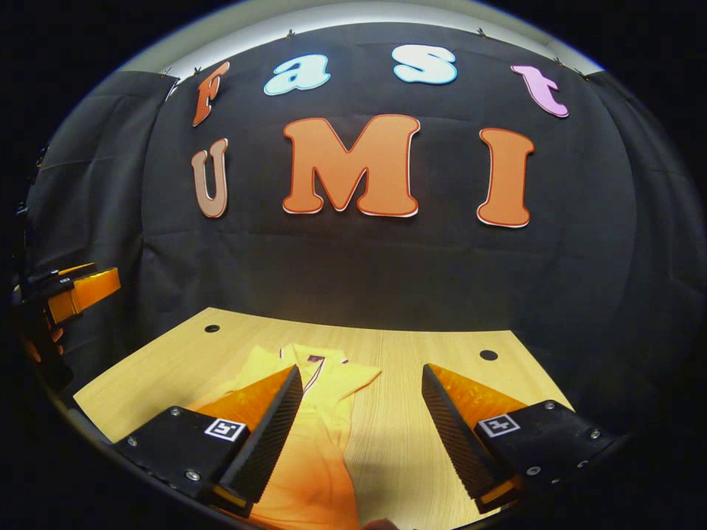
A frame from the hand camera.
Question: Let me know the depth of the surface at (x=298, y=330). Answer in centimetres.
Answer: roughly 66.2 cm

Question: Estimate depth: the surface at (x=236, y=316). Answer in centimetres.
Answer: roughly 72.5 cm

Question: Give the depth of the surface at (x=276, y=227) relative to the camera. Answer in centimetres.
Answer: roughly 61.7 cm

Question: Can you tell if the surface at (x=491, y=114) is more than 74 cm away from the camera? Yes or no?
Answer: no

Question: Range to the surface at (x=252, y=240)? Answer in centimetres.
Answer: roughly 64.7 cm

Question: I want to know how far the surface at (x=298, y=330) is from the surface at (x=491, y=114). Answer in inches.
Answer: roughly 34.6 in

